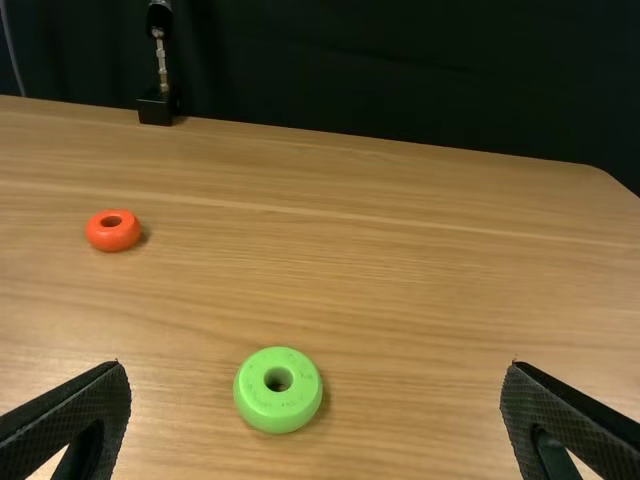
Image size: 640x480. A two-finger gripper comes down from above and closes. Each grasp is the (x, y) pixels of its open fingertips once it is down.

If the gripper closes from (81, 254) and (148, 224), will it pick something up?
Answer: Yes

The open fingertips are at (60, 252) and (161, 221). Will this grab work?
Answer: Yes

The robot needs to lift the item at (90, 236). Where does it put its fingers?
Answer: [[74, 244], [154, 229]]

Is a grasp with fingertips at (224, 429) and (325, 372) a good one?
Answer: Yes

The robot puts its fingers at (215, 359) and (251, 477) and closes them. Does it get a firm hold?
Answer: No

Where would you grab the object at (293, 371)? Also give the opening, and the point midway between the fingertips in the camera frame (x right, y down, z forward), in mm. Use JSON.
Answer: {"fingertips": [[216, 391], [337, 401]], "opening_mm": 74, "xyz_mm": [-22, 95, 238]}

